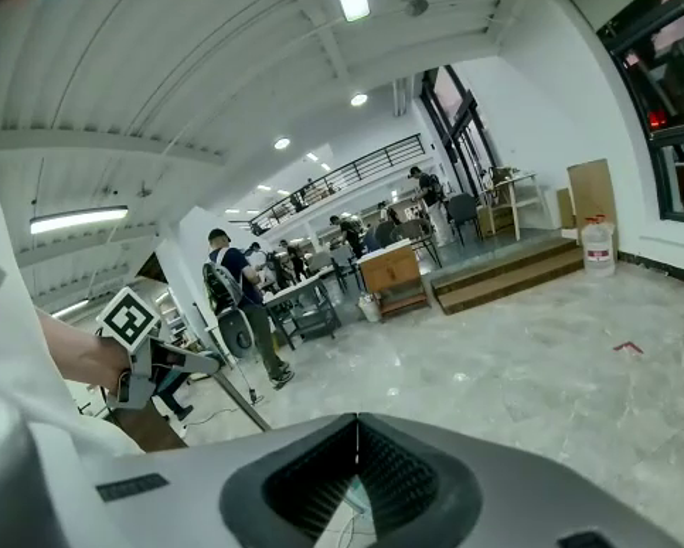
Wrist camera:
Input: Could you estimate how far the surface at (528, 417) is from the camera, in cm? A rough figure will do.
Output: 57cm
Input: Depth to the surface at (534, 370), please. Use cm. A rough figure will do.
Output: 77cm
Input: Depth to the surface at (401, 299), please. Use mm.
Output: 2396mm
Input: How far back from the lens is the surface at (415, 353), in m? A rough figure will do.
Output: 1.46m
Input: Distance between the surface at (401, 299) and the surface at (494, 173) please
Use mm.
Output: 1893mm
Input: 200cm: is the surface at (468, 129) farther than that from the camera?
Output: yes
